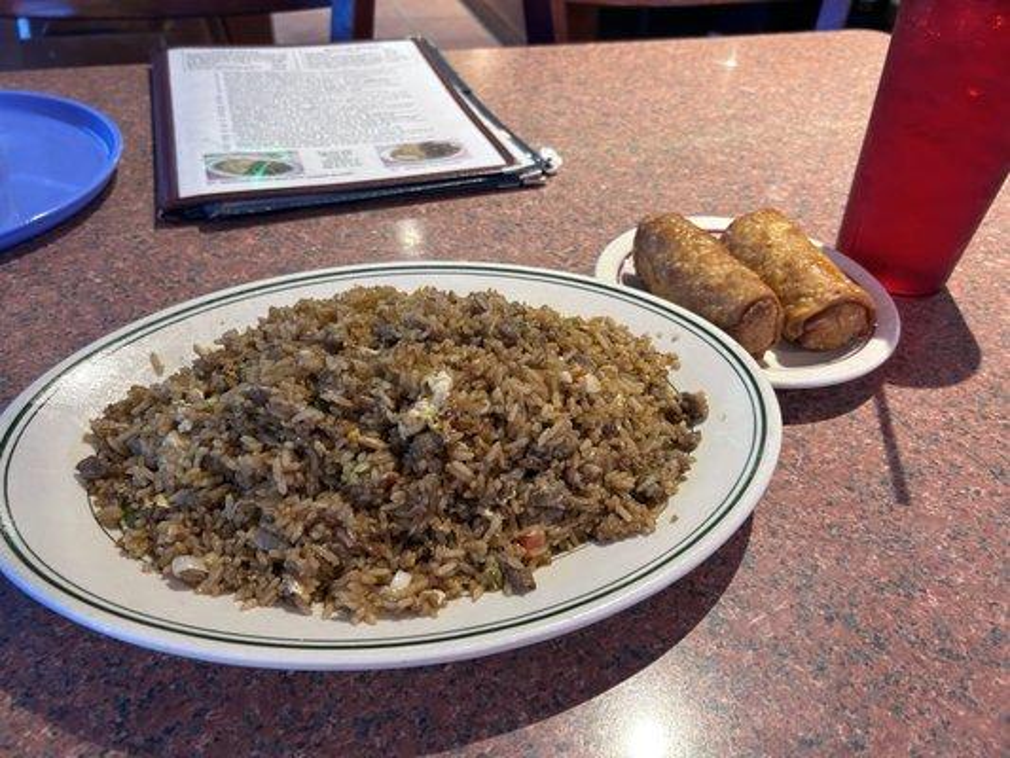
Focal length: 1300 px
(1) Tell me how far into the scene the fried egg roll wrapper at (707, 281) sits, measured from the camera. Measure in millimeters. Just the number.
Solution: 647
(2) What distance separates the small white plate at (785, 353) from the camera? Measure in millimeters. Just the number.
Solution: 647
(3) Which of the fried rice at (391, 453) or the point at (874, 408) is the shorter distance from the camera?
Solution: fried rice at (391, 453)
(4) Which of the point at (334, 495) or the laminated menu at (323, 127) is the shorter distance from the camera?
Solution: point at (334, 495)
(5) Report the depth value at the point at (184, 180). Measure in millimeters. Just the number.
Solution: 773
(6) Please report the distance between the lens and the point at (658, 520). Measure in millimeters. Just the number.
Solution: 527
